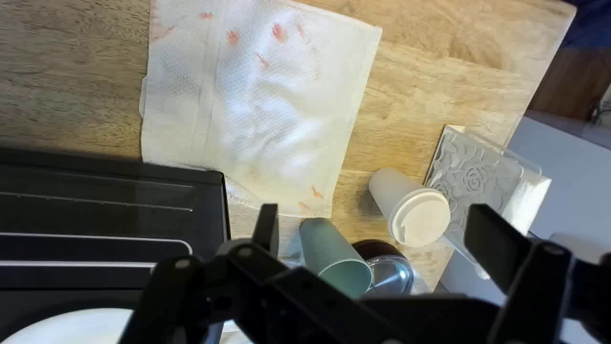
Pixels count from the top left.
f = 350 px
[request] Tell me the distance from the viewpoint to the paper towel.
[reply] Roughly 0.419 m.
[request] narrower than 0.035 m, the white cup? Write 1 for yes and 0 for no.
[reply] 0
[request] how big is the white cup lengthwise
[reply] Somewhere around 0.118 m.
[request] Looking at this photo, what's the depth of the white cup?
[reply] Estimated at 0.459 m.
